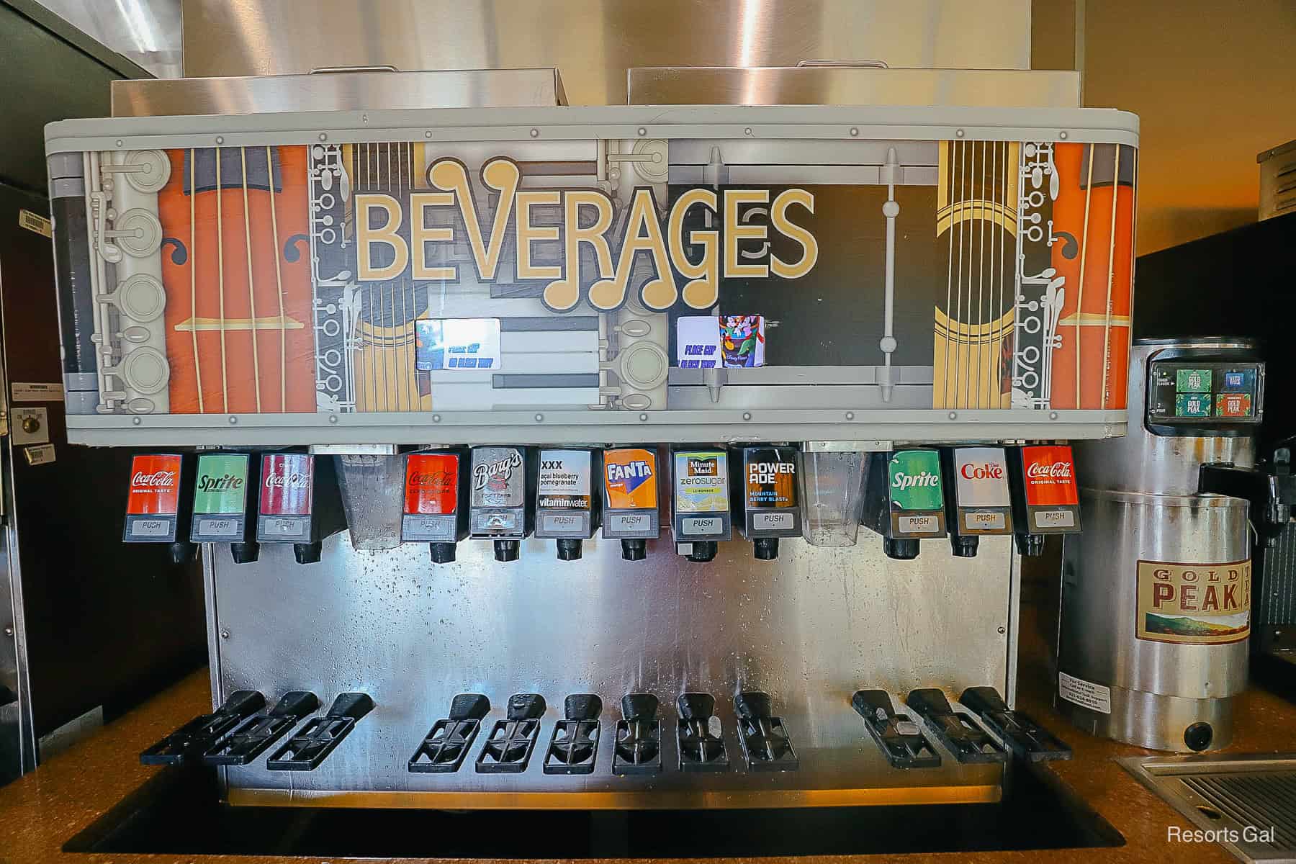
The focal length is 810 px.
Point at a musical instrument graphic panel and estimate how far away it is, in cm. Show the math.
Pixel: (595, 272)
Opposite edges: (66, 280), (1132, 264)
Span in the image = sqrt((1132 - 66)^2 + (280 - 264)^2) = 1066 px
Actual span: about 124.3 cm
Depth = focal length * actual span / span in the image = 810 * 124.3 / 1066 = 94.4 cm
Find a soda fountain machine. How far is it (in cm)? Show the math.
Pixel: (599, 416)
Opposite edges: (70, 408), (1120, 432)
Span in the image = sqrt((1120 - 70)^2 + (432 - 408)^2) = 1050 px
Actual span: about 123.7 cm
Depth = focal length * actual span / span in the image = 810 * 123.7 / 1050 = 95.4 cm
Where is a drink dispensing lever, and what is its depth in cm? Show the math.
Pixel: (204, 731)
Opposite edges: (145, 765), (262, 695)
Span in the image = sqrt((262 - 145)^2 + (765 - 695)^2) = 136 px
Actual span: about 17.1 cm
Depth = focal length * actual span / span in the image = 810 * 17.1 / 136 = 101.8 cm
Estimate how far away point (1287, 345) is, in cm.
125.9
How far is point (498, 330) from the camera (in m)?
0.946
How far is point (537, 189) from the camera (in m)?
0.936
